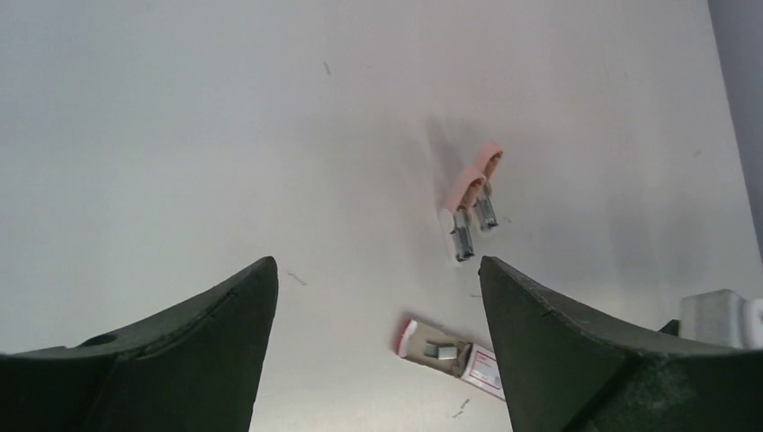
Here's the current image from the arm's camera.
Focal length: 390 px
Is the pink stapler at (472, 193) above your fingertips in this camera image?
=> Yes.
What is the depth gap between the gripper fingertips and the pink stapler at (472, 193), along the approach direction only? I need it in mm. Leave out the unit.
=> 187
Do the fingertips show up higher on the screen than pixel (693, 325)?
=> Yes.
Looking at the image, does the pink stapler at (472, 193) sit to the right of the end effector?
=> Yes.
